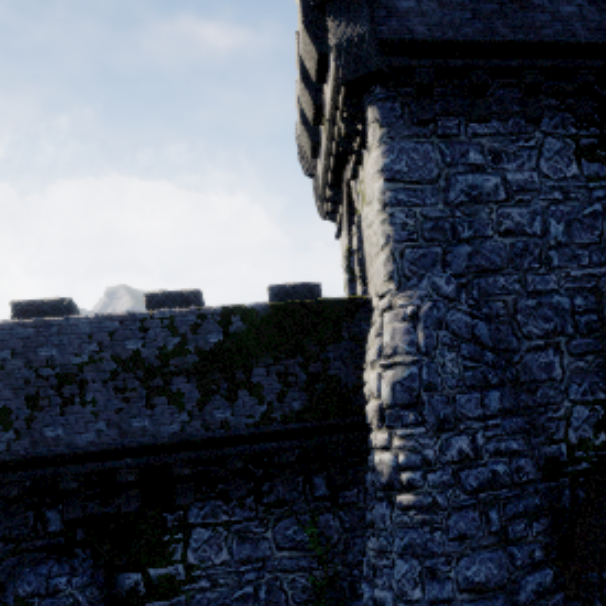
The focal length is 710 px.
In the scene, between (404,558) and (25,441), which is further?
(25,441)

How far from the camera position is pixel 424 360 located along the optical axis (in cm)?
1141

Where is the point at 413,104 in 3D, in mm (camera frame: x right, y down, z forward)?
(2019, -3500, 12548)

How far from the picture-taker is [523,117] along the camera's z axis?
1254cm

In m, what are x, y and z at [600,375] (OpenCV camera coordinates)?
(5.39, 1.31, 11.93)

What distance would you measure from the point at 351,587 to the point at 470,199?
8.28 metres

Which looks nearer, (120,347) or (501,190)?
(501,190)

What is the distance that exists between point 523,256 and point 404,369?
3072 millimetres

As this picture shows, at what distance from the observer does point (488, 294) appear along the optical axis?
39.8ft

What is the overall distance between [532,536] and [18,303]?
13605mm

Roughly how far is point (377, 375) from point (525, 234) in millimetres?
3698

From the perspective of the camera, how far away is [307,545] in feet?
47.9

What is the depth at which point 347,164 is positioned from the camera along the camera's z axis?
17266 mm

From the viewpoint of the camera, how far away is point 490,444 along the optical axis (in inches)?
442

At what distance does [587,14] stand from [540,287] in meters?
5.06

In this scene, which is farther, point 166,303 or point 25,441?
point 166,303

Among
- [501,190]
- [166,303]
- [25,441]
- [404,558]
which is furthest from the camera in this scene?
[166,303]

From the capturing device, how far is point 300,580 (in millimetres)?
14502

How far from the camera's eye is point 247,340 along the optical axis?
1463cm

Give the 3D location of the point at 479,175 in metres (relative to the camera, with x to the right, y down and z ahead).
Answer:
(3.20, -2.30, 12.40)

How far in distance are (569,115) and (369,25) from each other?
3961mm

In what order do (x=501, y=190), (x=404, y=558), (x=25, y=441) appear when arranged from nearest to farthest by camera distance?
(x=404, y=558) < (x=501, y=190) < (x=25, y=441)

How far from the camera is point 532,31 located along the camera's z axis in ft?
40.1
